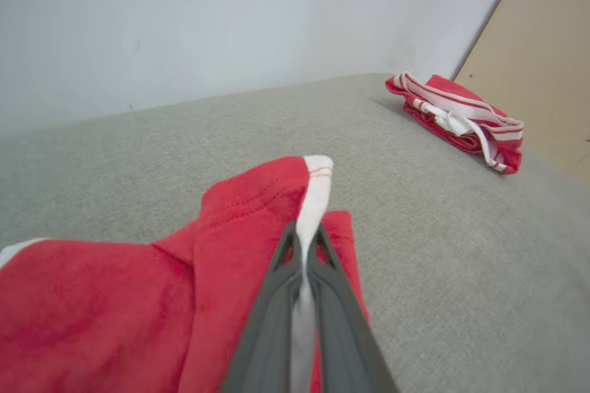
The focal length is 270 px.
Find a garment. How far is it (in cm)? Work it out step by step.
Position in the image: (448, 109)
Edge pixels: (392, 77), (520, 153)
Apparent size = √((520 − 392)² + (153 − 77)²) = 149 px
Actual size ≈ 17.4 cm
Distance = focal length × actual size / apparent size = 270 × 17.4 / 149 = 31.5 cm
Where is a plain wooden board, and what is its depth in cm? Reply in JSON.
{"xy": [555, 63], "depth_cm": 88.1}
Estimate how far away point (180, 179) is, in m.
0.196
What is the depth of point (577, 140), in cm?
91.3
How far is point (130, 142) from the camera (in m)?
0.223
